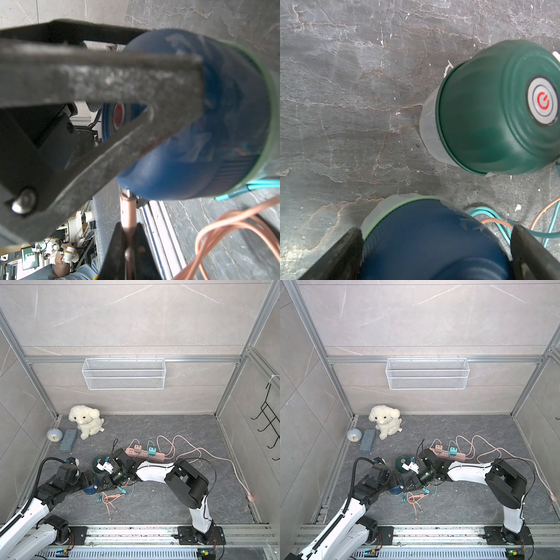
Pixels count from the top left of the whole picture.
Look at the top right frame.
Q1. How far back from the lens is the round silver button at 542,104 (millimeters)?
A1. about 98 mm

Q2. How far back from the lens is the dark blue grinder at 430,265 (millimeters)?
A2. about 67 mm

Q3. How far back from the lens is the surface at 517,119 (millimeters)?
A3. about 93 mm

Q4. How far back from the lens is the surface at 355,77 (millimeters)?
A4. about 177 mm

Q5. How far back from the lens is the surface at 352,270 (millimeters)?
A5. about 87 mm

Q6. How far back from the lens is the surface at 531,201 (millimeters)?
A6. about 239 mm

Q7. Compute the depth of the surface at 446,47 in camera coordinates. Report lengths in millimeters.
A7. about 210 mm

